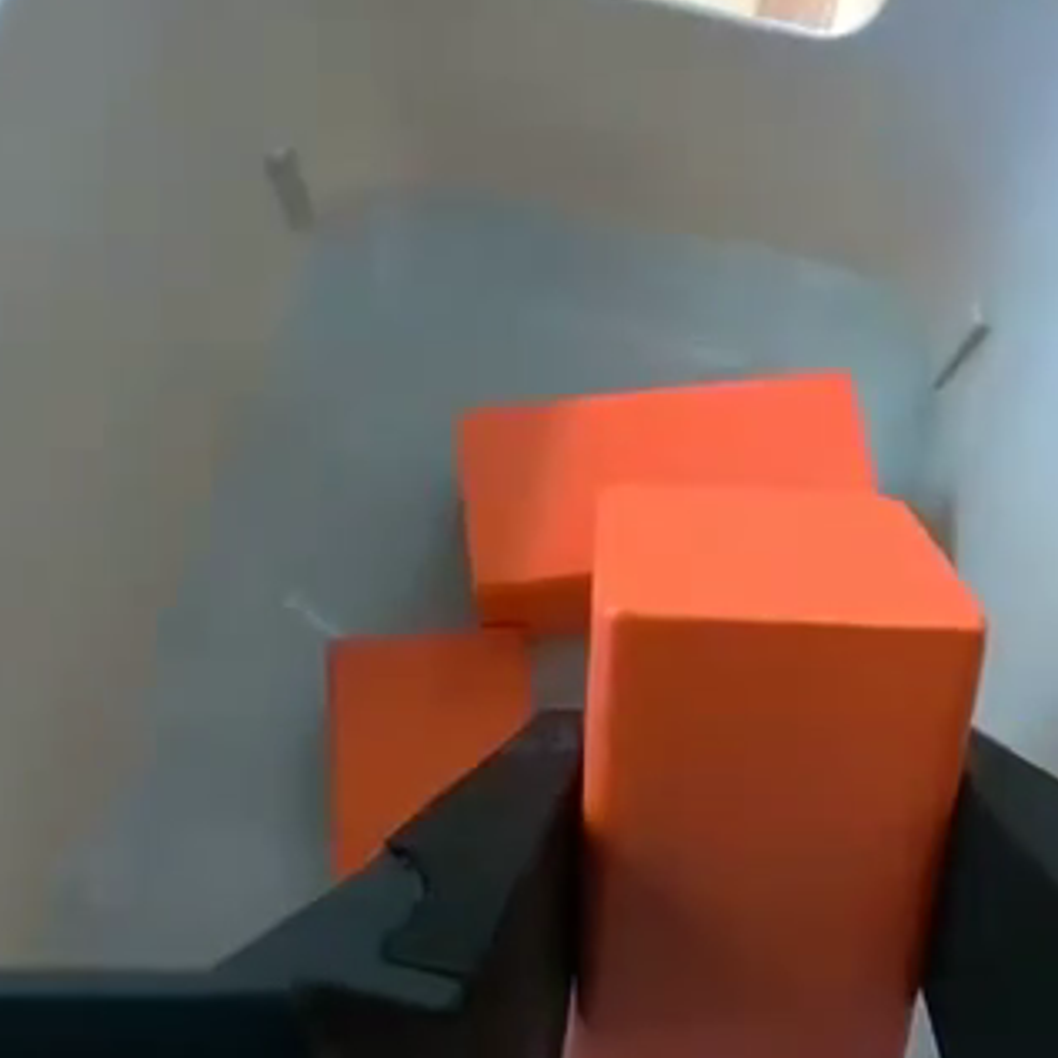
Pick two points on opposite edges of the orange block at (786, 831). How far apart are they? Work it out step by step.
Physical size ≈ 2.8 cm
Opposite edges: (590, 824), (943, 837)
Apparent size = √((943 − 590)² + (837 − 824)²) = 353 px
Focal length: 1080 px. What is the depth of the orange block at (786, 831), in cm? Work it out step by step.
Depth = focal length × physical size / apparent size = 1080 × 2.8 / 353 = 8.6 cm
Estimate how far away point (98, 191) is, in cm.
14.0
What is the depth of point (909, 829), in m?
0.085
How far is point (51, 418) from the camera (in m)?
0.140
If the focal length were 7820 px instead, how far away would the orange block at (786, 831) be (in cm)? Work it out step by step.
Depth = focal length × physical size / apparent size = 7820 × 2.8 / 353 = 62.0 cm
